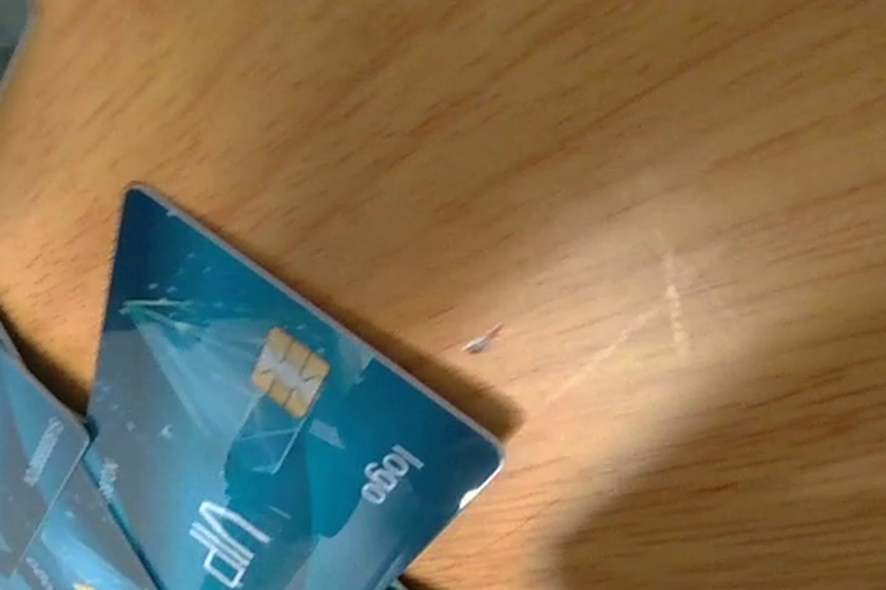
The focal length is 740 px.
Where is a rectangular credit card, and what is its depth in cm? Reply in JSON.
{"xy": [276, 468], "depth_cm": 10.5}
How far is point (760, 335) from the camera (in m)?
0.064
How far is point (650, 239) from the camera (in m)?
0.062
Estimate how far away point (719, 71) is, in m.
0.052
